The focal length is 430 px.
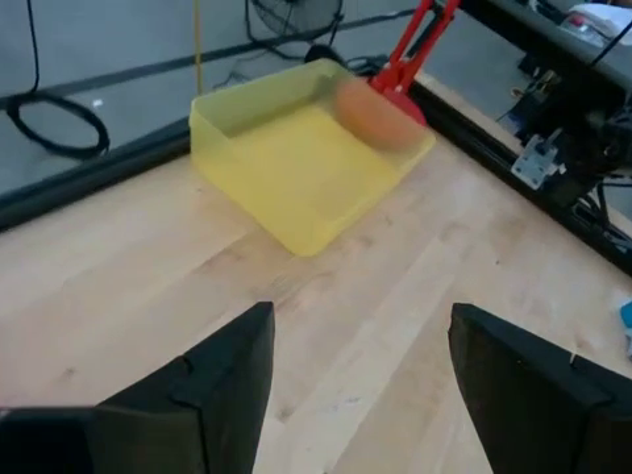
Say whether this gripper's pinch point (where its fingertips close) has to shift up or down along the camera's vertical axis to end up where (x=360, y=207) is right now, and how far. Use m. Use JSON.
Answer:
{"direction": "up", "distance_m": 0.050}

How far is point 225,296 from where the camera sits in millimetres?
362

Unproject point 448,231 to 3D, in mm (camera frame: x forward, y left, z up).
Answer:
(536, -167, 7)

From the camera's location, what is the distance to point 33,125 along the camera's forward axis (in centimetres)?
144.7

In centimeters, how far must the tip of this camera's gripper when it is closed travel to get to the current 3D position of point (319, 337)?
27.0

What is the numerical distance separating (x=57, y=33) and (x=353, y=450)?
2.24m

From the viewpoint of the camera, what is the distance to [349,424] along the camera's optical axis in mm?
330

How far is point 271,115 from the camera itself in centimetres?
53.6

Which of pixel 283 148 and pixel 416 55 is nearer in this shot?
pixel 283 148

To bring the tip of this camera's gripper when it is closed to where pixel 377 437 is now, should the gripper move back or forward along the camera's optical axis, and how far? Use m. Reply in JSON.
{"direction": "forward", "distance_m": 0.222}

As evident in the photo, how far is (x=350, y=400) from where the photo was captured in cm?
34.3

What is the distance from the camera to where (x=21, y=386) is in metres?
0.27

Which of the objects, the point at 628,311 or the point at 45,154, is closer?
the point at 628,311

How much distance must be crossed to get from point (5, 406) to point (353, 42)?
9.681 feet

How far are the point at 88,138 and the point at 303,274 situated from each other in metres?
1.40

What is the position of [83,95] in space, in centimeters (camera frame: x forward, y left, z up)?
(169.3, 92.1, 56.1)

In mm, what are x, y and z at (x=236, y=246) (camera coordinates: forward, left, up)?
(400, 74, -9)

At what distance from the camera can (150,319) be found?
32.6 centimetres

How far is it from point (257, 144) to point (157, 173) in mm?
130

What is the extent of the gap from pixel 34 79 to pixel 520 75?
143.16 inches

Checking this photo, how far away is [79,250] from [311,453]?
9.38 inches

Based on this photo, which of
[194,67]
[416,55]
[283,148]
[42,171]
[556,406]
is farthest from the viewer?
[194,67]

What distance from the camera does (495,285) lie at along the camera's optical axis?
1.651ft

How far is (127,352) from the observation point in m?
0.30

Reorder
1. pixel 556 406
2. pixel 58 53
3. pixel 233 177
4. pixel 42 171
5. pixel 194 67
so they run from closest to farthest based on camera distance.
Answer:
pixel 556 406 → pixel 233 177 → pixel 42 171 → pixel 58 53 → pixel 194 67

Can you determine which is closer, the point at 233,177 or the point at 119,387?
the point at 119,387

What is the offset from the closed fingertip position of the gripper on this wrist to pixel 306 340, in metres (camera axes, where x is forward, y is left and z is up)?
(0.255, 0.019, -0.068)
